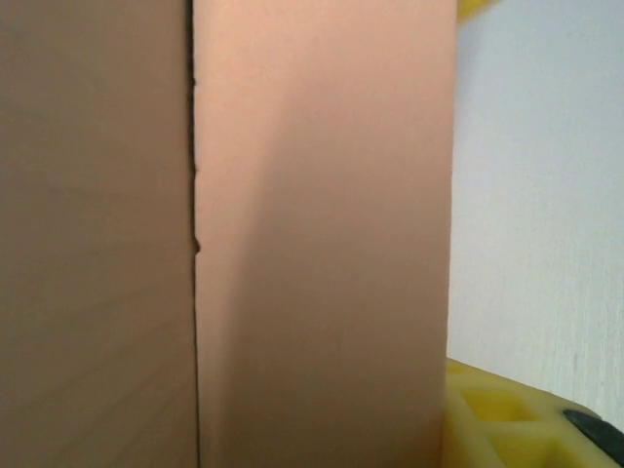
1. Can you measure the surface at <564, 183> to the surface at <553, 113>, in mm? Leave out the unit.
47
2. What's the camera's distance to the surface at <344, 284>, in mm? Leave out the unit.
60
3. What depth does the camera see the surface at <371, 235> at, in mm? Leave out the unit.
60
4. Range to the surface at <564, 183>, in mm? Leave out the unit.
200
5. With the surface at <480, 408> as zero, what's the depth of the surface at <553, 113>, in mm? Leave out the unit.
148
6. need distance the surface at <344, 284> to the surface at <587, 333>
Answer in mm. Leave out the unit.
164
7. Measure how far the surface at <480, 408> and the surface at <371, 235> are from each other. Answer in mm. Leave out the unit.
40
